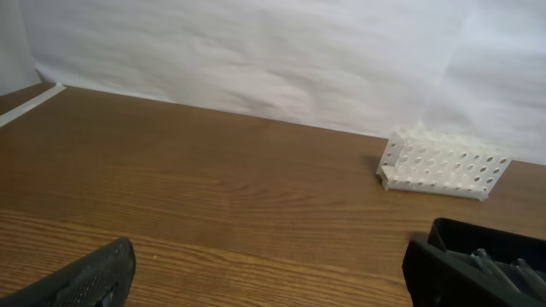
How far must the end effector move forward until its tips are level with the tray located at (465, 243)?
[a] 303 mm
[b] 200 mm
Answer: b
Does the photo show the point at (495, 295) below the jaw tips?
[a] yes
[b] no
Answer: a
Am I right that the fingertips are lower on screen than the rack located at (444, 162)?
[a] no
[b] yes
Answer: b
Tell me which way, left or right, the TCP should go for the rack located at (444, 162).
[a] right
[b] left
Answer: a
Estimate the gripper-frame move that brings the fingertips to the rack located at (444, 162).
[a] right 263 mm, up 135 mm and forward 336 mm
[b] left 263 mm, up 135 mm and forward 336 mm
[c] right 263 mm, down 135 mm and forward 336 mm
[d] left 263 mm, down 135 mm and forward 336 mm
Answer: c
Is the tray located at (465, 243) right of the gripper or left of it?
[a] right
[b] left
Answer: a
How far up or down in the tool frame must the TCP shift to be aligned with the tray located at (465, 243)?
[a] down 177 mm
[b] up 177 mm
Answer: a
